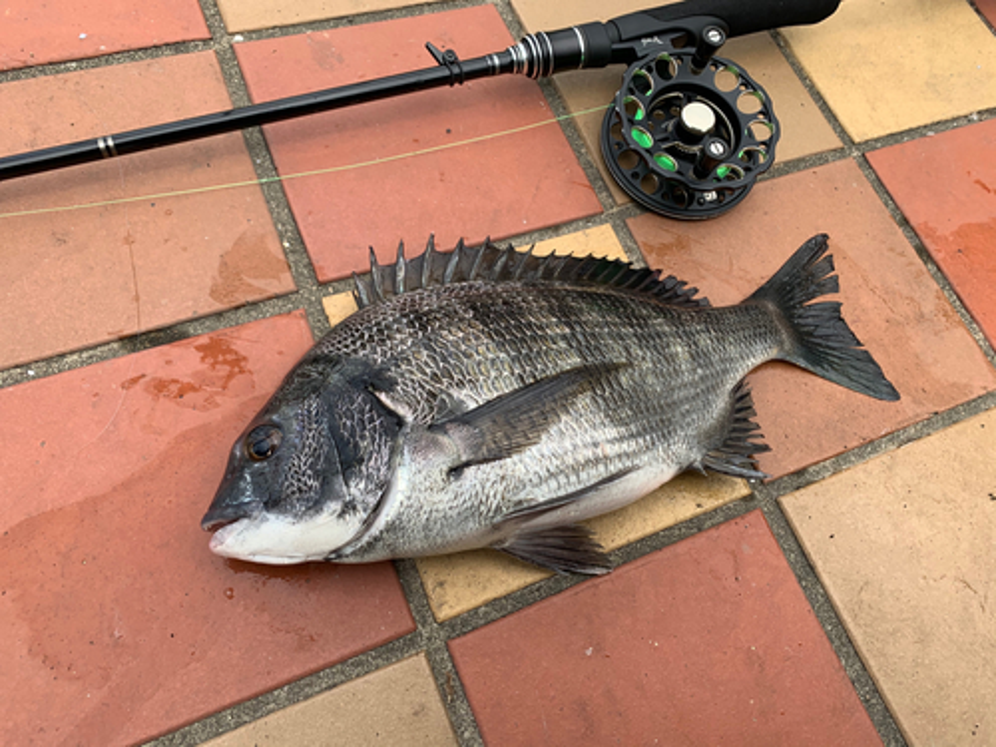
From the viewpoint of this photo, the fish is 40cm away.
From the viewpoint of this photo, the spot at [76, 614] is 41cm away.
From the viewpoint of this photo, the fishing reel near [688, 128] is 51cm away.
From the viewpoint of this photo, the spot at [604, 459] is 43cm away.
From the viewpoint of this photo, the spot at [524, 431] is 40cm away.
